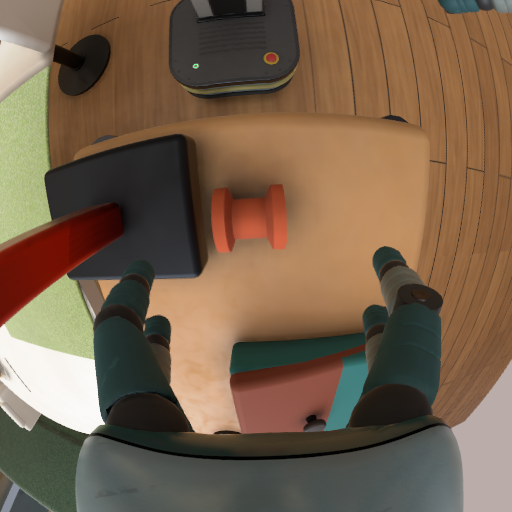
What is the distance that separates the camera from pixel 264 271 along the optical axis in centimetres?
23.4

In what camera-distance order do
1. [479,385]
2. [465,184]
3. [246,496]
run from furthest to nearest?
[479,385] > [465,184] > [246,496]

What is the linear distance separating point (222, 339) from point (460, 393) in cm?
318.8

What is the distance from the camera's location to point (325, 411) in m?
0.252

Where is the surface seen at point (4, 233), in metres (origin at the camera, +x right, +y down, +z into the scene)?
(-0.488, -0.044, 0.274)

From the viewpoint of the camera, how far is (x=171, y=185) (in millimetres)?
164

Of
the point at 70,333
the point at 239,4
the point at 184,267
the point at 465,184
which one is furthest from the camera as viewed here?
the point at 465,184

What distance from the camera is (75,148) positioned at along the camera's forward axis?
0.883 m

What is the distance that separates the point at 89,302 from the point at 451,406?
11.682 ft

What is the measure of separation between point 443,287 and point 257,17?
1.656 metres

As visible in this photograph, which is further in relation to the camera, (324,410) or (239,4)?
(239,4)

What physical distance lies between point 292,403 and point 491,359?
302.2 centimetres

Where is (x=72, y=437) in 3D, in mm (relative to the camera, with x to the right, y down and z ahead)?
(-1683, 1664, 1251)

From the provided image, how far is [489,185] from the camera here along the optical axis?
896mm

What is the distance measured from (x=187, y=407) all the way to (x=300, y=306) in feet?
0.891

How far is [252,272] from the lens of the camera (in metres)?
0.235

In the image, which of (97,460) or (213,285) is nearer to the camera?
(97,460)

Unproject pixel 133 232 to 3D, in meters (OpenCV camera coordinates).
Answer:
(-0.101, -0.019, 0.178)

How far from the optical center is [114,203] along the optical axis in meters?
0.162

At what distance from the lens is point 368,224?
8.41 inches

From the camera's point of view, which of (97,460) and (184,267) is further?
(184,267)

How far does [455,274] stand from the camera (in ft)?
3.669

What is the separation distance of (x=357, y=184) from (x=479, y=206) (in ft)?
4.808
